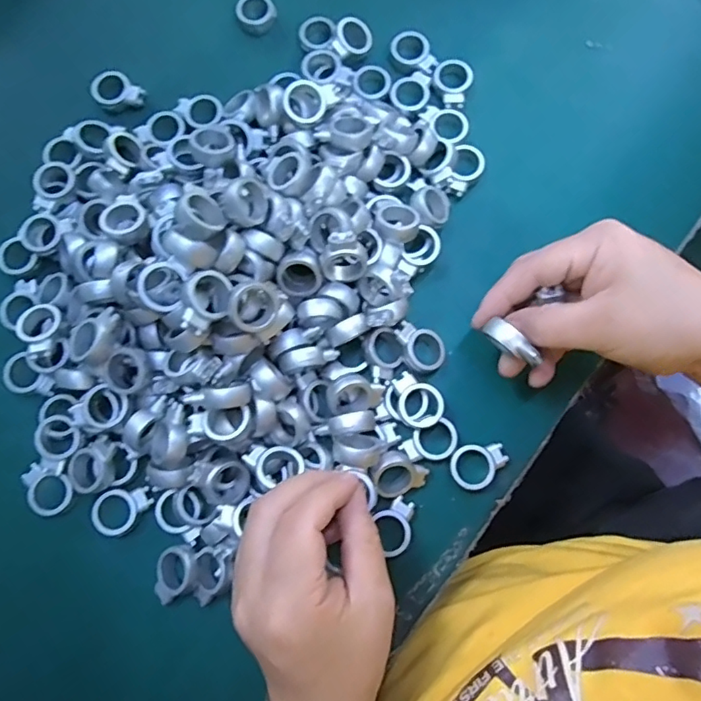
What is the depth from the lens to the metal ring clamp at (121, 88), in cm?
36.4
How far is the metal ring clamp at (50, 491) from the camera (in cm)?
31.0
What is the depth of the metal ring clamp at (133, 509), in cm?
30.9
